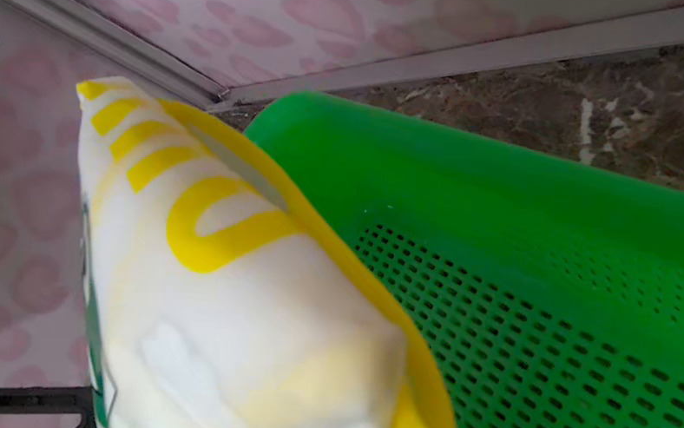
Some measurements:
In camera coordinates, pixel (x=620, y=161) has a depth of 11.8 inches.
In camera coordinates, pixel (x=582, y=230) has a depth of 8.8 inches.
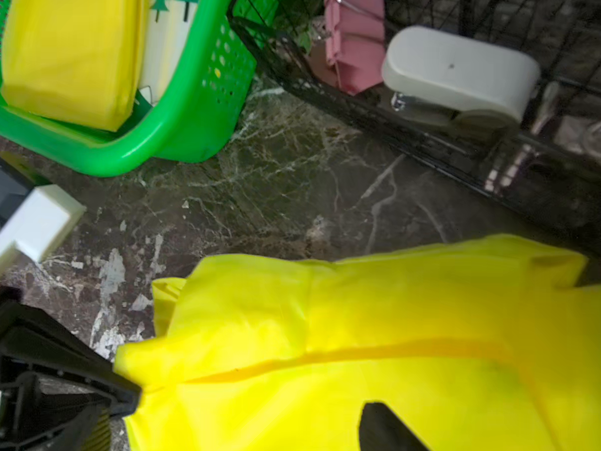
In camera coordinates, pixel (x=299, y=324) has a depth of 6.8 inches.
In camera coordinates, pixel (x=227, y=260) has a depth of 7.7 inches.
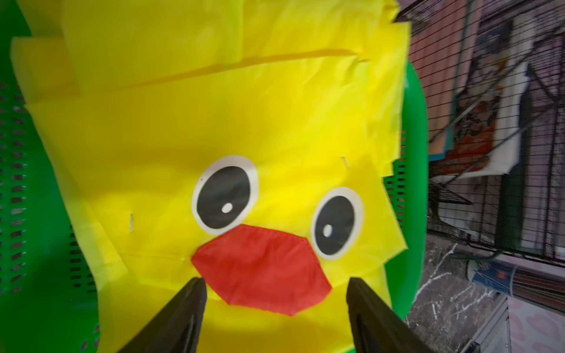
In camera coordinates, pixel (x=91, y=139) has a depth of 4.1 inches.
In camera coordinates, pixel (x=337, y=336) has a depth of 6.4 inches.
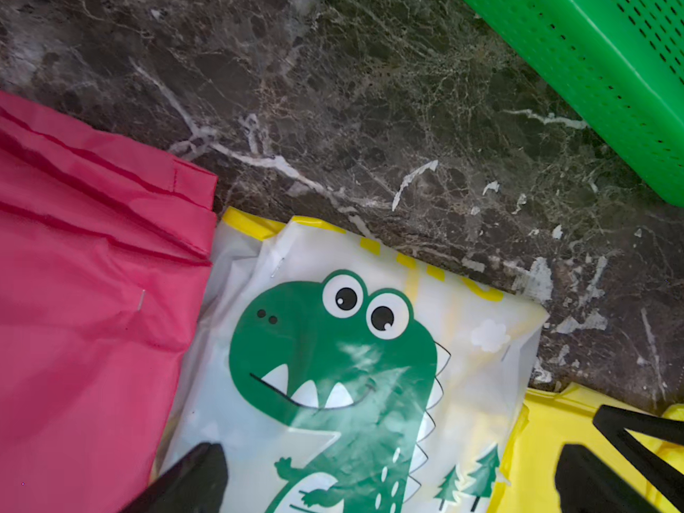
In camera coordinates, pixel (x=188, y=239) has a depth of 7.6 inches.
In camera coordinates, pixel (x=550, y=81) has a depth of 8.3 inches.
